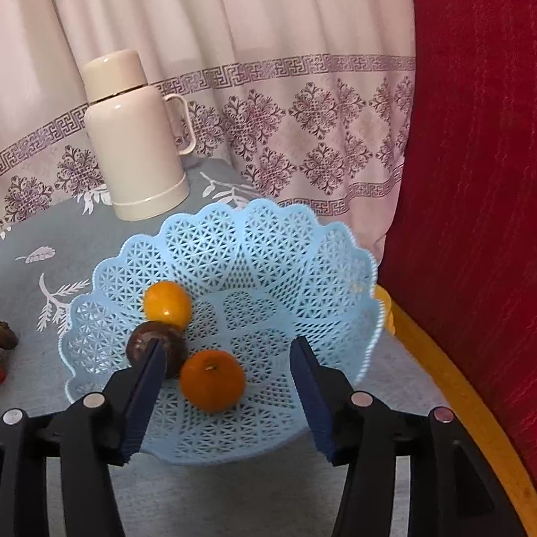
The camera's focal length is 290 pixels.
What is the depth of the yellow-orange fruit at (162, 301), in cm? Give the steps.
True span ≈ 4.0 cm
Opposite edges: (143, 295), (192, 312)
Apparent span = √((192 − 143)² + (312 − 295)²) = 52 px
Depth = focal length × true span / apparent span = 290 × 4.0 / 52 = 22.3 cm
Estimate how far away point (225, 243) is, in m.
0.265
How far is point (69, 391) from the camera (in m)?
0.139
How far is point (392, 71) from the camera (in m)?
0.619
